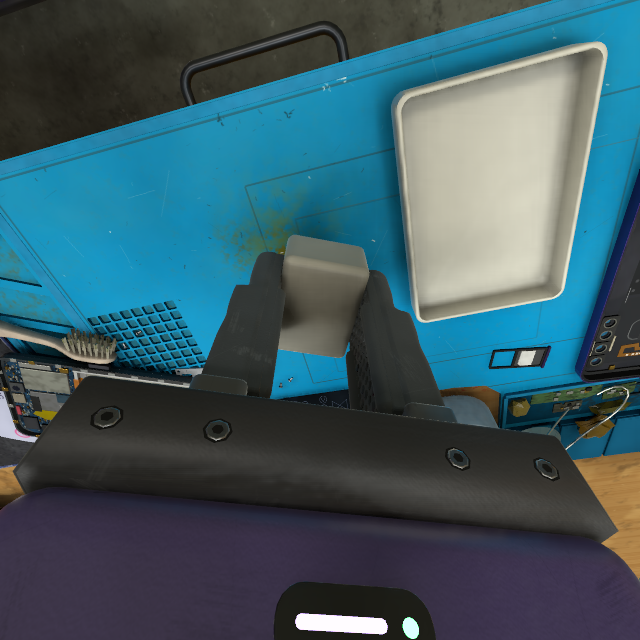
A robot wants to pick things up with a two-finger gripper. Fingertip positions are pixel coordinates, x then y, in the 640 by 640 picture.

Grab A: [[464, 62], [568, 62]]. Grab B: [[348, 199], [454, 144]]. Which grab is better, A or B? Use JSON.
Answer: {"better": "B", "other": "too_narrow"}

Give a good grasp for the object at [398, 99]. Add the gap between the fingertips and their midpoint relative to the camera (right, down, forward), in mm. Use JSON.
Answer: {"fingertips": [[354, 247], [459, 181]], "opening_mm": 57, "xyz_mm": [41, -51, 172]}

